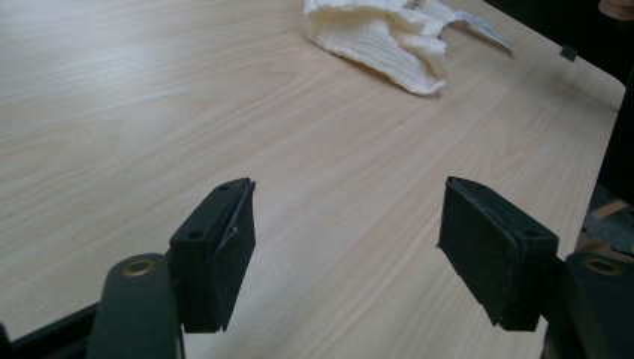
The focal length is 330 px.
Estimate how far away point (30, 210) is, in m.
0.150
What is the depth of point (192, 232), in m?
0.070
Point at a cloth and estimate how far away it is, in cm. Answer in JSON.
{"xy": [382, 33], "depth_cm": 28.7}
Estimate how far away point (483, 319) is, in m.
0.177
